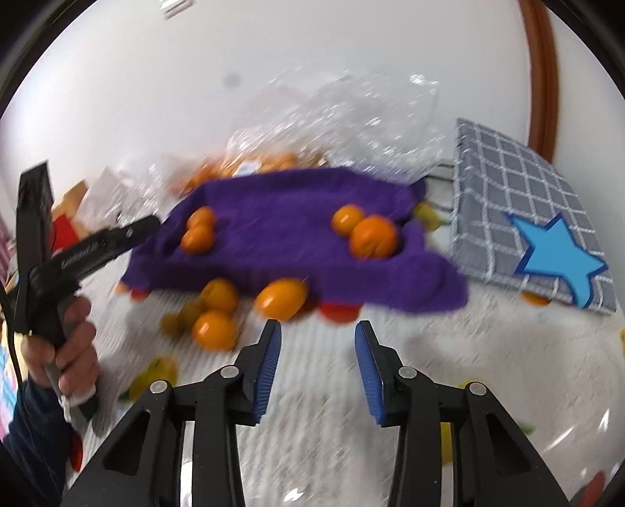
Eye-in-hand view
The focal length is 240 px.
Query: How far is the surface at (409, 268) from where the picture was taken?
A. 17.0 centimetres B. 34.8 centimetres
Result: A
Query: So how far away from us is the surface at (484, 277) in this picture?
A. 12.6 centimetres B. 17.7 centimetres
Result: B
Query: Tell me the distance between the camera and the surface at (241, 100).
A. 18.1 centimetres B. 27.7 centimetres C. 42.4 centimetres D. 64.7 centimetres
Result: C
